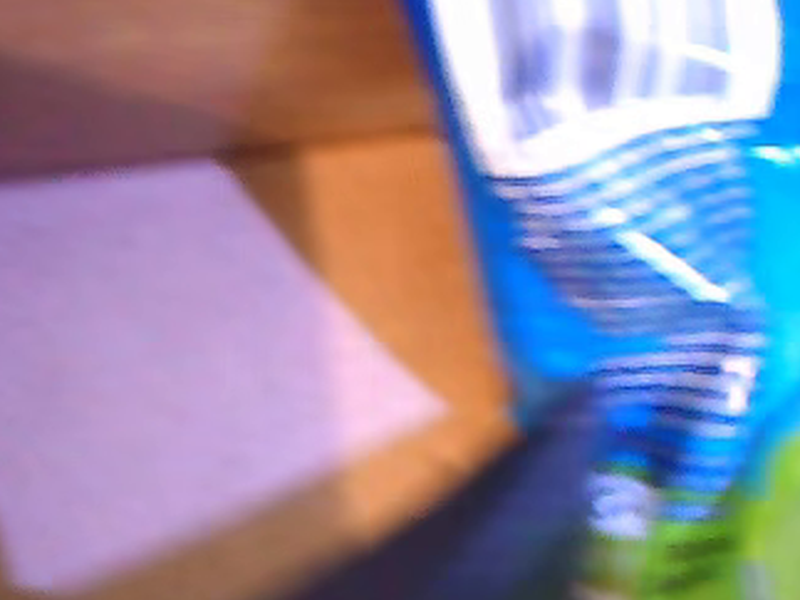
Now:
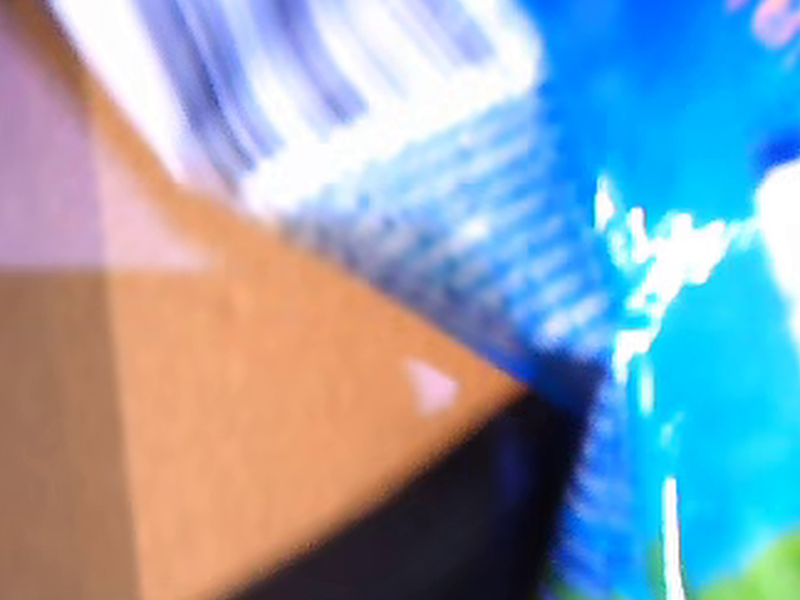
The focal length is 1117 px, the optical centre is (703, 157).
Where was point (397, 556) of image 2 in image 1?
on the gripper
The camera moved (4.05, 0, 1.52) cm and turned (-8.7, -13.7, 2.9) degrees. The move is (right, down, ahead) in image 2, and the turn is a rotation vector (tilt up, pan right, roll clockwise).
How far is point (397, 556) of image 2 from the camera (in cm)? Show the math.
Same point in image 1: it moves with the camera, so can't triangulate
Depth: about 8.9 cm
